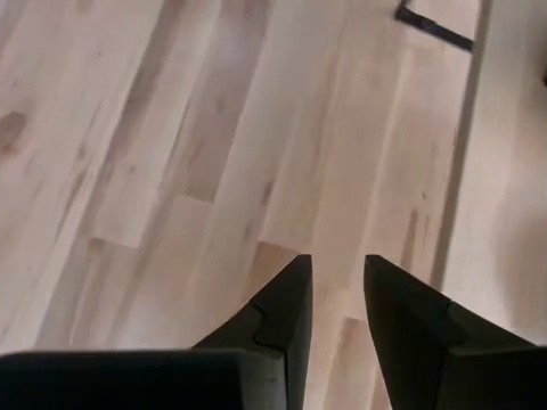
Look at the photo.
**i need the depth for the surface at (128, 346)
In cm, please.**
approximately 28.1 cm

**Given the surface at (109, 238) and the surface at (520, 306), return the one farther from the camera.**
the surface at (109, 238)

**How far does the surface at (186, 317) sit from the surface at (109, 238)? In cm, please.**
approximately 8.3 cm

**please estimate depth for the surface at (256, 19)
In cm, please.**
approximately 33.3 cm

**depth of the surface at (186, 317)
In cm, please.**
approximately 29.1 cm

**What depth does the camera see the surface at (292, 115) at? In cm, please.**
approximately 32.9 cm

**Could you estimate how far the surface at (180, 181) is from the camera? In cm, please.**
approximately 30.3 cm

**Estimate the distance that separates the surface at (520, 306) and the surface at (180, 181). In cm, please.**
approximately 24.9 cm

